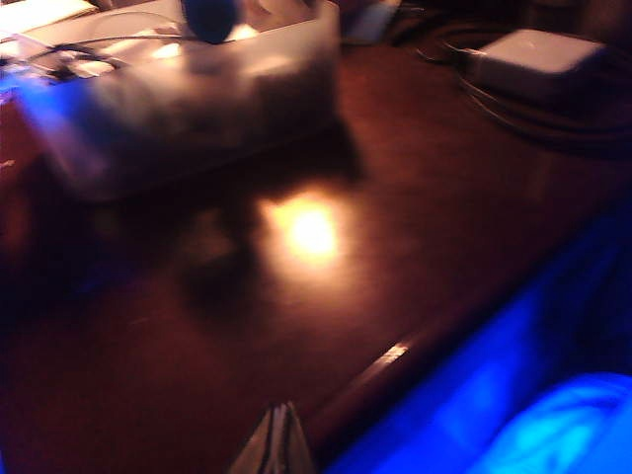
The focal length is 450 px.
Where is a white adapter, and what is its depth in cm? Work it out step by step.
Location: (534, 64)
Edge pixels: (470, 52), (588, 76)
Apparent span = √((588 − 470)² + (76 − 52)²) = 120 px
True span ≈ 9.8 cm
Depth = focal length × true span / apparent span = 450 × 9.8 / 120 = 36.8 cm
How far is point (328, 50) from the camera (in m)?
0.329
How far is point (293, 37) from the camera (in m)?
0.309
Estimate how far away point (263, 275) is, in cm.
25.2
